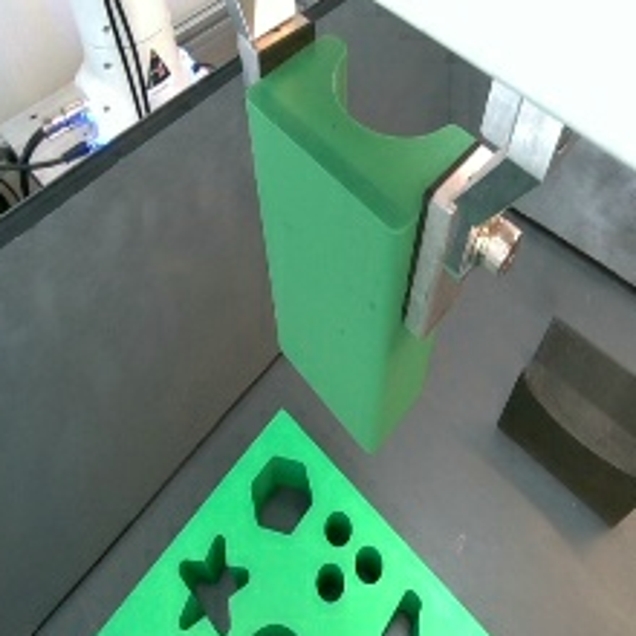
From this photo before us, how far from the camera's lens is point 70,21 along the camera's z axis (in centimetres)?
79.7

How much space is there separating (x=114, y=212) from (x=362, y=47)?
331 millimetres

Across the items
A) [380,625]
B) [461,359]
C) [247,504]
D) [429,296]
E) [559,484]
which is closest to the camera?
[429,296]

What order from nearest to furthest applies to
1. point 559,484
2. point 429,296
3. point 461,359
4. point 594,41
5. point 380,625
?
1. point 594,41
2. point 429,296
3. point 380,625
4. point 559,484
5. point 461,359

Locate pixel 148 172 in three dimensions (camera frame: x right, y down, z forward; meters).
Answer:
(-0.158, -0.102, 0.423)

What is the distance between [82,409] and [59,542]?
0.086 metres

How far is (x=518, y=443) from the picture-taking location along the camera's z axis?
44.4cm

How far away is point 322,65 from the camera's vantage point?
0.145 metres

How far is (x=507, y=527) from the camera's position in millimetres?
408

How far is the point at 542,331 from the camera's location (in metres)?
0.510

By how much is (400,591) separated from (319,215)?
0.277m

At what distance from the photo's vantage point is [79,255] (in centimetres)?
39.2

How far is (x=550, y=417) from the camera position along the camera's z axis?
397 mm

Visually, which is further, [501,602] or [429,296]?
[501,602]

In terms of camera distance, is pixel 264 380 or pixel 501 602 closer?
pixel 501 602

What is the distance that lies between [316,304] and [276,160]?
0.145 ft

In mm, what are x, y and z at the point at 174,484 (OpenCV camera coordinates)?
(-138, 120, 435)

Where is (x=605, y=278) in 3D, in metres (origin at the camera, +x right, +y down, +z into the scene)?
(0.350, -0.036, 0.543)

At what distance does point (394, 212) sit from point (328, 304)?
0.050 metres

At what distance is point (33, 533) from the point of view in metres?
0.372

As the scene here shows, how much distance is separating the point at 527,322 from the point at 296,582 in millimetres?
343

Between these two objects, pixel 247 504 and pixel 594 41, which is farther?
pixel 247 504

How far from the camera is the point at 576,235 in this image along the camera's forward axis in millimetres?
554
